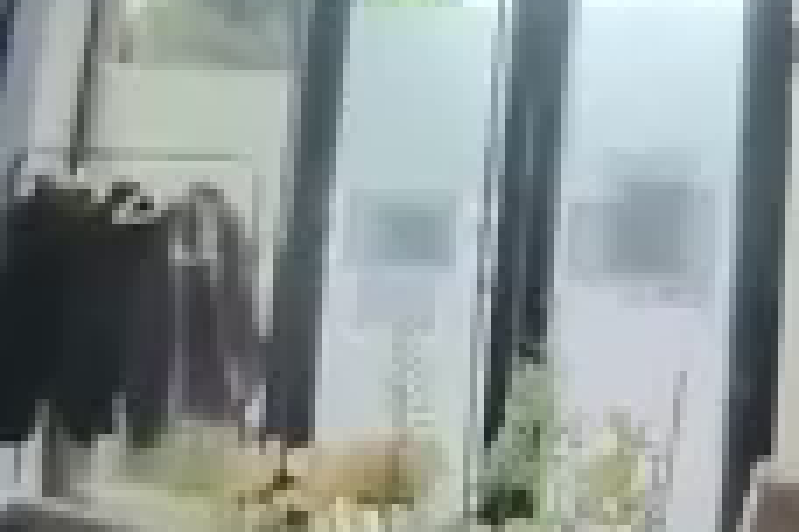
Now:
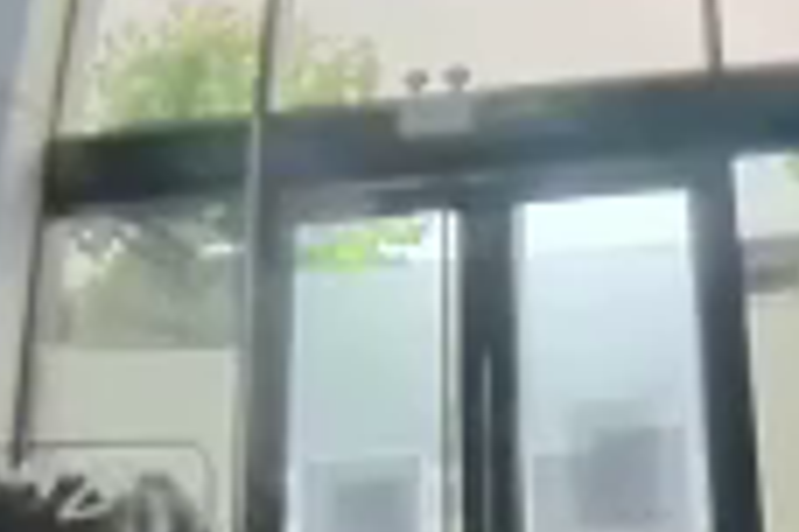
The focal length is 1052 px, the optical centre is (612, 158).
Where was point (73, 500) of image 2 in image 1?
[127, 206]
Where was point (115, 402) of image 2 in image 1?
[171, 116]
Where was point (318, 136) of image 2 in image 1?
out of view
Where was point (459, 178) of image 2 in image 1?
out of view
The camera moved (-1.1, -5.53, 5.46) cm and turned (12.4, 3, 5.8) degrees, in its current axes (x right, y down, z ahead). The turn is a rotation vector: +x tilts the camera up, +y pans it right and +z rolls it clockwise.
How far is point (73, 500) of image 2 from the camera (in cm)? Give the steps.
Same point in image 1: (127, 206)
Lens distortion: too large to triangulate
Estimated depth ≈ 279.7 cm
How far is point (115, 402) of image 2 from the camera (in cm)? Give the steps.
Same point in image 1: (171, 116)
Lens distortion: too large to triangulate
Estimated depth ≈ 336.0 cm
